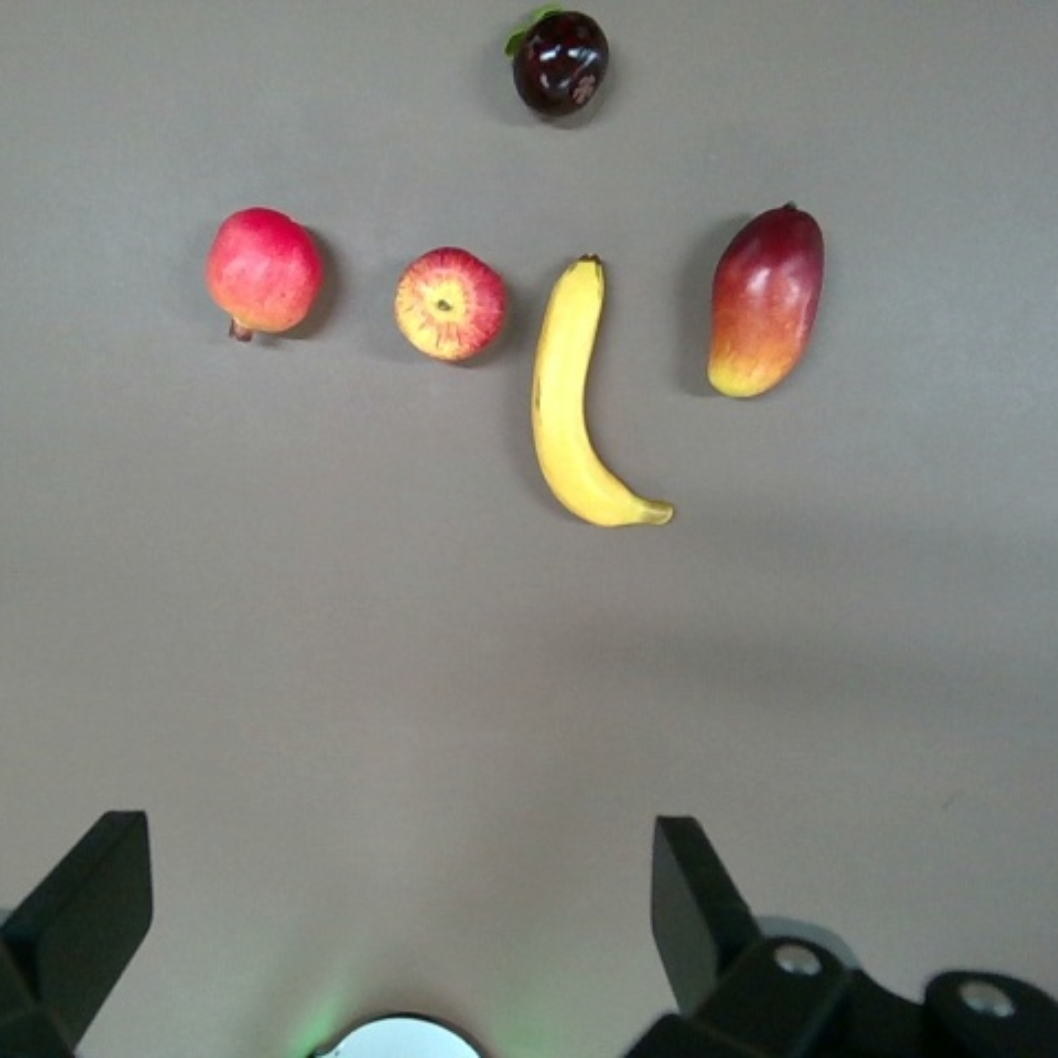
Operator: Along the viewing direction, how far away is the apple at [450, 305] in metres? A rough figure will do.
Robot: 0.55 metres.
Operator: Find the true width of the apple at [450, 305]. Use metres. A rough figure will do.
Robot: 0.07 metres.
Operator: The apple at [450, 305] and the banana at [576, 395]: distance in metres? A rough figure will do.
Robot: 0.11 metres.
